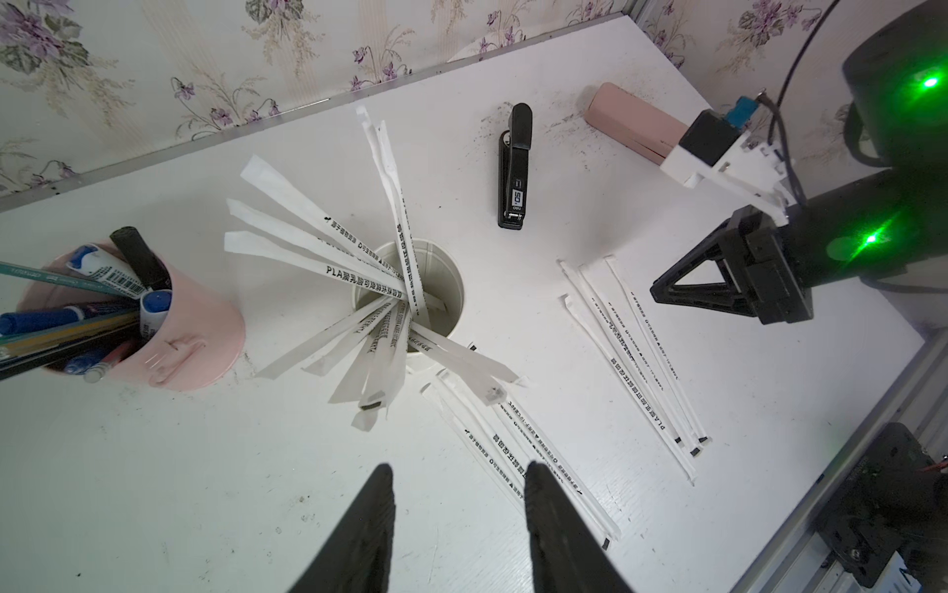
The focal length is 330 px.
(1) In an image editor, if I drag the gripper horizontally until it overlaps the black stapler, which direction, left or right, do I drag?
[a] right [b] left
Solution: a
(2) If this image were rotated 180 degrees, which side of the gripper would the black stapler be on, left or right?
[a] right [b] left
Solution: b
